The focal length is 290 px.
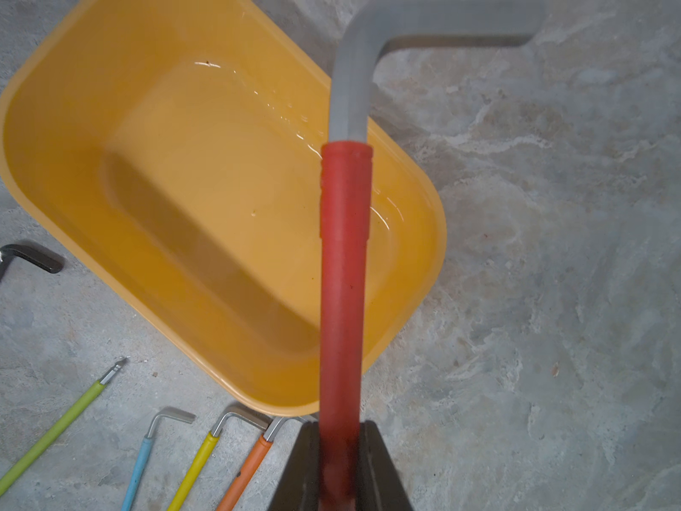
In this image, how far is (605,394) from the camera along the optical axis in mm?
247

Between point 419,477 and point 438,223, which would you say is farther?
point 419,477

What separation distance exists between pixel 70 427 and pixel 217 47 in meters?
0.29

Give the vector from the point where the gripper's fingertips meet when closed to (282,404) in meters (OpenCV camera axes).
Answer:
(-0.036, 0.033, 0.082)

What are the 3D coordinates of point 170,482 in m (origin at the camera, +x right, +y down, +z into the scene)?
(-0.133, 0.166, 0.217)

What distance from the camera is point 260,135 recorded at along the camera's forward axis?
0.23 meters

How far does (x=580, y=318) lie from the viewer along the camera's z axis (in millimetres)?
248

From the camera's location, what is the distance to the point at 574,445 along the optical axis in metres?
0.24

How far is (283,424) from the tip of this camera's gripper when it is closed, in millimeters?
157

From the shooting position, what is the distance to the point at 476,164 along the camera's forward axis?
24.9 cm

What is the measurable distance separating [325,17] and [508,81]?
16.5 centimetres

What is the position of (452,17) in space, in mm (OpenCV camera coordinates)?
(30, -60, 80)

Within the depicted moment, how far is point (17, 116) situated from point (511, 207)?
1.107 ft

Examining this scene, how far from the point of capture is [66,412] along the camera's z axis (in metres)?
0.21

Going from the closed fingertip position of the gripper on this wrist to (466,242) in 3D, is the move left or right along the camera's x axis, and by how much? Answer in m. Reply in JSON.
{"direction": "right", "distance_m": 0.106}

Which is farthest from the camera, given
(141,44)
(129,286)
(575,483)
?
(575,483)

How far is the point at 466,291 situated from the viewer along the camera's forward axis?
0.791 ft

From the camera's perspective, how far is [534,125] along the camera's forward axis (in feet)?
0.84

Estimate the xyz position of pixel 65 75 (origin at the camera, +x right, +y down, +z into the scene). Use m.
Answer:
(-0.158, -0.096, 0.167)

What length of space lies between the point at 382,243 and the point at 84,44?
0.22 metres

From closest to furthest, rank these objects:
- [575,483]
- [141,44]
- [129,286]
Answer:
[129,286] → [141,44] → [575,483]

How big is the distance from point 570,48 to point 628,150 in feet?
0.32

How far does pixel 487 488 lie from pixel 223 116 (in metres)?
0.36

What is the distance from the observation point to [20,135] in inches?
6.30

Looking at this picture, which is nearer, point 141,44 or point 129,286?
point 129,286

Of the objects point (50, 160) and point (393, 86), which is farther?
point (393, 86)

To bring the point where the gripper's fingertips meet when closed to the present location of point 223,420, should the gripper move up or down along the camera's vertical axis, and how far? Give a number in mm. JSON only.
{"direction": "down", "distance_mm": 65}
